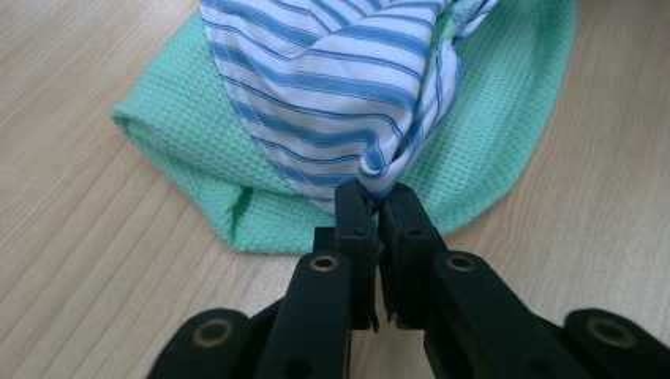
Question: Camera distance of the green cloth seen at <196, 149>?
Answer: 0.098 m or so.

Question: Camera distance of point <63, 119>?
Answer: 0.145 m or so.

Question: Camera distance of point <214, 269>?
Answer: 0.120 m or so.

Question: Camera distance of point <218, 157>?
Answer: 0.099 m or so.

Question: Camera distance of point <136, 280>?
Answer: 0.120 m or so.

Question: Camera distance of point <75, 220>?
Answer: 0.129 m or so.

